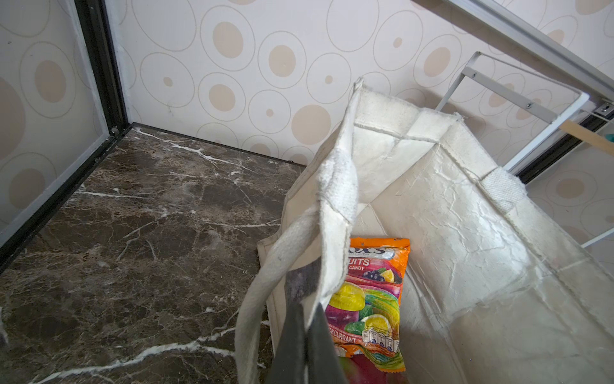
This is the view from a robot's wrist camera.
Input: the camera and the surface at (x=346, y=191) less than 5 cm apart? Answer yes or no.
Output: no
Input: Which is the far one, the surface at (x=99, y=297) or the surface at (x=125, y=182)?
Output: the surface at (x=125, y=182)
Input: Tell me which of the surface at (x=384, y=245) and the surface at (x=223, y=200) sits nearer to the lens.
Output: the surface at (x=384, y=245)
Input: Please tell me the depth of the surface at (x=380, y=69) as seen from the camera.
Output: 49.2 cm
